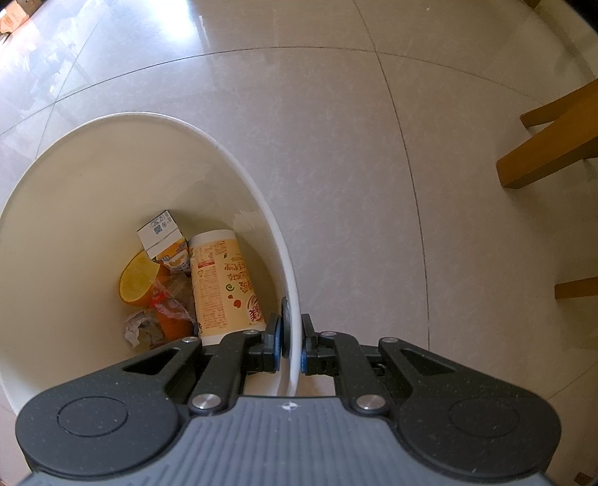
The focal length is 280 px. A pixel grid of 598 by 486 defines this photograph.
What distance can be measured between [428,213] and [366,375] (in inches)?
15.75

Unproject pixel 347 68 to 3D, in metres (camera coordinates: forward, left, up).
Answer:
(0.444, -0.115, 0.345)

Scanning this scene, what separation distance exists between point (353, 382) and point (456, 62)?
0.76 metres

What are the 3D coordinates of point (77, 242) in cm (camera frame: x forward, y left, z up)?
(19.2, 19.0, 0.3)

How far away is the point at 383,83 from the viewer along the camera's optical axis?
44.2 centimetres

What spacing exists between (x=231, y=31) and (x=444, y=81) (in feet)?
1.60

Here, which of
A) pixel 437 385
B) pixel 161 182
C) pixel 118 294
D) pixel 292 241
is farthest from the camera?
pixel 292 241

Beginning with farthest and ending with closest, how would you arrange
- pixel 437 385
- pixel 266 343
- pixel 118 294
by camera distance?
pixel 118 294, pixel 266 343, pixel 437 385

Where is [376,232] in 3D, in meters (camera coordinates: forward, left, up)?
(0.390, -0.130, 0.019)

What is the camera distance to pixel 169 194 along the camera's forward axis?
21.4cm

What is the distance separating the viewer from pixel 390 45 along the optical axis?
1.534ft

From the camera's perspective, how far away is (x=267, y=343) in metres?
0.09

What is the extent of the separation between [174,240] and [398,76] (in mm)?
515

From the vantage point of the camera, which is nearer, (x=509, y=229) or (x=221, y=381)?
(x=221, y=381)

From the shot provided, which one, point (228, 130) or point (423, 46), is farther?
point (423, 46)

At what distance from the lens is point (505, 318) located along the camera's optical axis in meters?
0.37

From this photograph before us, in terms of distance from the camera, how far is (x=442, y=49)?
481 millimetres

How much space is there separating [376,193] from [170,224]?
29.6cm

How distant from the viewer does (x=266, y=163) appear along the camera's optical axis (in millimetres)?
402

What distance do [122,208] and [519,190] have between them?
0.68 meters

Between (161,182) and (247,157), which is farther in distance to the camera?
(247,157)

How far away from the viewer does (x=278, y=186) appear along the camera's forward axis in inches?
15.59

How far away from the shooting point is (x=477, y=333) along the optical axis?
1.206ft
